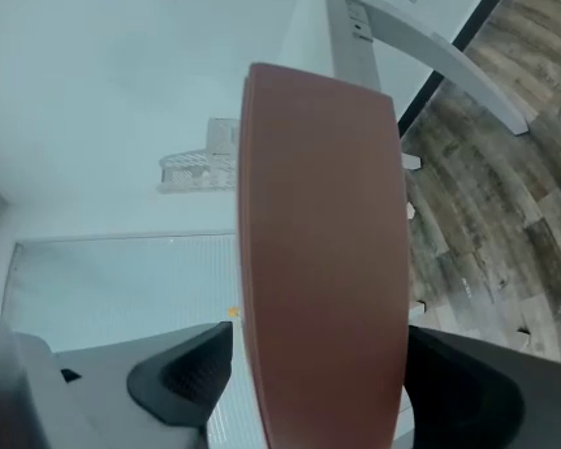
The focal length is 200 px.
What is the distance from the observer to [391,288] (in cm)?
5.5

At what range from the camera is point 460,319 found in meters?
0.552

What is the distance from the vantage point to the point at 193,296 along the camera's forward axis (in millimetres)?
851

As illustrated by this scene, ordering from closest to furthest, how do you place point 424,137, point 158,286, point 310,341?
point 310,341 < point 424,137 < point 158,286

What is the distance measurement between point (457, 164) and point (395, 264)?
863mm

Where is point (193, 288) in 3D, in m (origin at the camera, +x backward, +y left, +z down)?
(-0.868, 0.406, 0.289)

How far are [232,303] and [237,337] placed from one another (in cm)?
15.0

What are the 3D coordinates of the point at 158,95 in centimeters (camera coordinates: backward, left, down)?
(-62.8, 48.1, -48.0)

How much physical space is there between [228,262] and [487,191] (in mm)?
1129

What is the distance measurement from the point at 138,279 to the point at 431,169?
1436 millimetres

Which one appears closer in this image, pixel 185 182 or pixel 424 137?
pixel 185 182

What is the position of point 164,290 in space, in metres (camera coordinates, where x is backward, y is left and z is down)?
(-0.841, 0.540, 0.300)

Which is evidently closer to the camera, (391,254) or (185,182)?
(391,254)

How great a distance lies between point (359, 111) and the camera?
0.190 feet

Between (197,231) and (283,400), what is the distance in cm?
102.2

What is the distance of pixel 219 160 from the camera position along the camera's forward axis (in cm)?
38.2

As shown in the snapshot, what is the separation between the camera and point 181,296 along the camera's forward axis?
2.762 ft

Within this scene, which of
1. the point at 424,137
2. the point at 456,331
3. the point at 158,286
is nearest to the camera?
the point at 456,331

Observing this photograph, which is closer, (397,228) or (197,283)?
(397,228)

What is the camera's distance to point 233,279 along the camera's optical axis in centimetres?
91.3

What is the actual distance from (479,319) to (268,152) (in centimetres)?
93.5

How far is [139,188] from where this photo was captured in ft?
3.408

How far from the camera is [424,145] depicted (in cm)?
70.8
